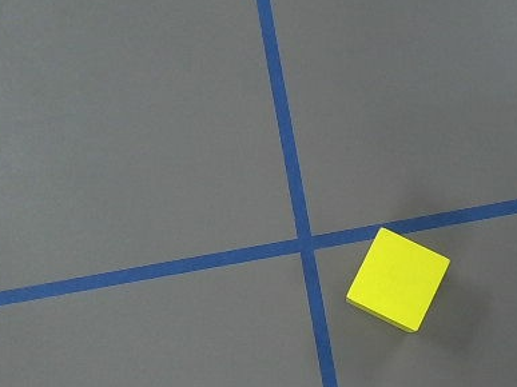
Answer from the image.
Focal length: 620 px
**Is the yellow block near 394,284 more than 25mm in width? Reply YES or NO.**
YES

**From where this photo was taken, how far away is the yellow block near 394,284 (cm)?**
39.8cm

